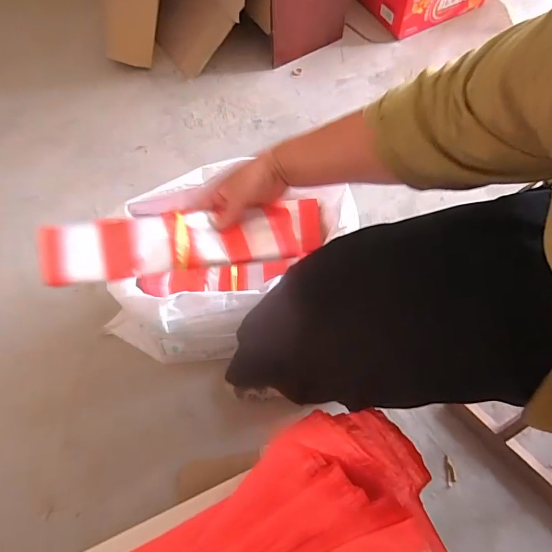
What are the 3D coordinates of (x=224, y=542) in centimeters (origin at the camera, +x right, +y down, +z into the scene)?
(-3.9, 20.2, 31.3)

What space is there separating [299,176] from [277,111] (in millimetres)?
683

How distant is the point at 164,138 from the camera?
1.08 metres

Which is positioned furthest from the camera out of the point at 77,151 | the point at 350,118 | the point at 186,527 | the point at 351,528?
the point at 77,151

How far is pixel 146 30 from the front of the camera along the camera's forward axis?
45.86 inches

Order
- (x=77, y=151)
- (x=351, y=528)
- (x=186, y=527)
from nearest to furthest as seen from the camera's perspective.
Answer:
1. (x=351, y=528)
2. (x=186, y=527)
3. (x=77, y=151)

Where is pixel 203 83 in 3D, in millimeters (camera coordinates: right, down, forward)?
(-200, -531, 1138)

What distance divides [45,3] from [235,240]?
1406mm

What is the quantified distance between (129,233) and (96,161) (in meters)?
0.66

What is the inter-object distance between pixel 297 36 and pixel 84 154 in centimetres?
66.4

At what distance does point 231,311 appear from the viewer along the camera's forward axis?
0.63 metres

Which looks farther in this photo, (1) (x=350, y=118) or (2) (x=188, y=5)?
(2) (x=188, y=5)

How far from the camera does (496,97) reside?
1.016ft

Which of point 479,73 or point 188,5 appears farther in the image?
point 188,5

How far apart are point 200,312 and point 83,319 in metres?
0.35

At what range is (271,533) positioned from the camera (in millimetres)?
308

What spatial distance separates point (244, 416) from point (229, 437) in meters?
0.05

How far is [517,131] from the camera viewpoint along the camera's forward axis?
30.6 cm

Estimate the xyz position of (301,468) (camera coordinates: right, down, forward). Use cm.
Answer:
(2.1, 15.9, 34.1)

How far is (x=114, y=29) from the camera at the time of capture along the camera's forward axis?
45.05 inches

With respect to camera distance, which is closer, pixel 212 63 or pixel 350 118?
pixel 350 118

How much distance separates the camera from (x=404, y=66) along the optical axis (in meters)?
1.14

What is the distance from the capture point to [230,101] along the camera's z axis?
1.11m
